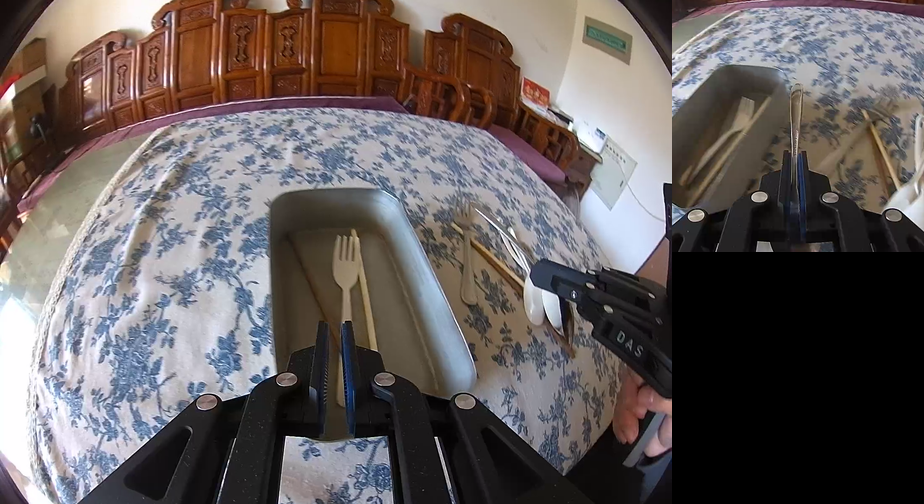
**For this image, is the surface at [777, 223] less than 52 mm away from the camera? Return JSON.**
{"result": false}

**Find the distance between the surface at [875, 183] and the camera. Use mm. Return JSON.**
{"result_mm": 198}

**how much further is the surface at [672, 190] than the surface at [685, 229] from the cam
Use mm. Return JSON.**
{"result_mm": 157}

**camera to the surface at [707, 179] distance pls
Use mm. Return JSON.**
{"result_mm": 225}

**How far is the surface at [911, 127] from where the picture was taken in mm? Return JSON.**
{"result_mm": 237}

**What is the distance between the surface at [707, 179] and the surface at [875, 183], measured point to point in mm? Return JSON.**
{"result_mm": 193}

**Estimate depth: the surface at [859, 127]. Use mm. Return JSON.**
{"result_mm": 249}

